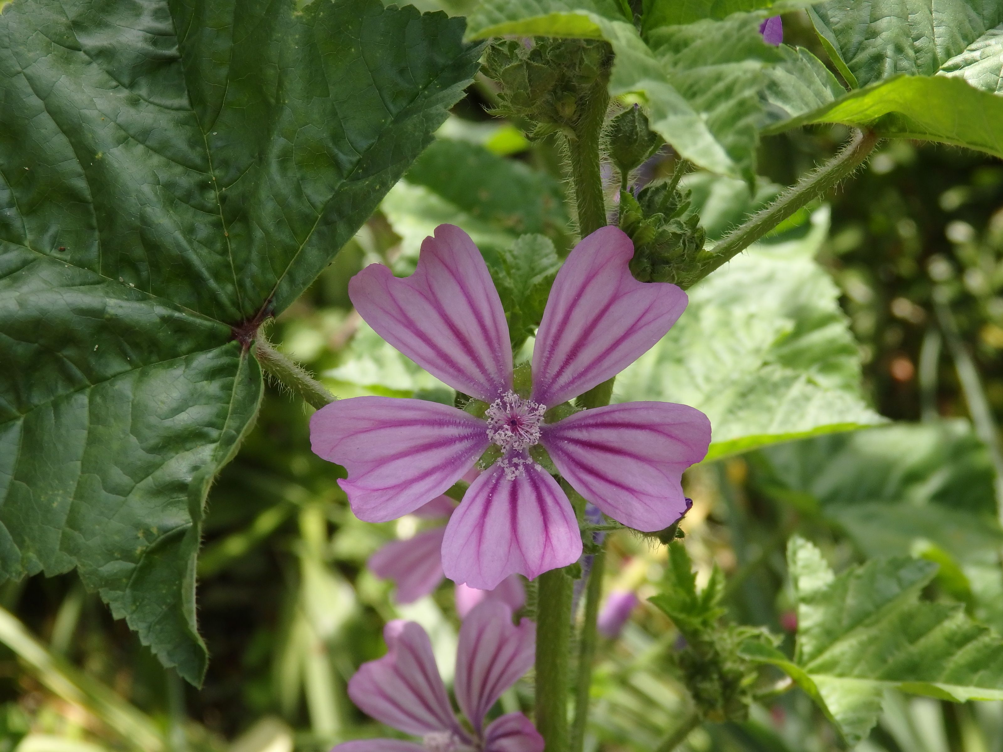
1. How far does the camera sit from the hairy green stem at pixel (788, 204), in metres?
Around 0.154 metres.
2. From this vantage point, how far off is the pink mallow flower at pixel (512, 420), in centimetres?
It's roughly 15.2 centimetres from the lens.
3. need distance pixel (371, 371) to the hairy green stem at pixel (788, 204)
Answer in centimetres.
Roughly 8.0 centimetres in a straight line.
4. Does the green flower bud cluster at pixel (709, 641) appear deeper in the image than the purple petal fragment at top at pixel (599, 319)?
Yes.
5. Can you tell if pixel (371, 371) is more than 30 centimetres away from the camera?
No.
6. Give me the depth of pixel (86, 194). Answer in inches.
5.9 inches or so.
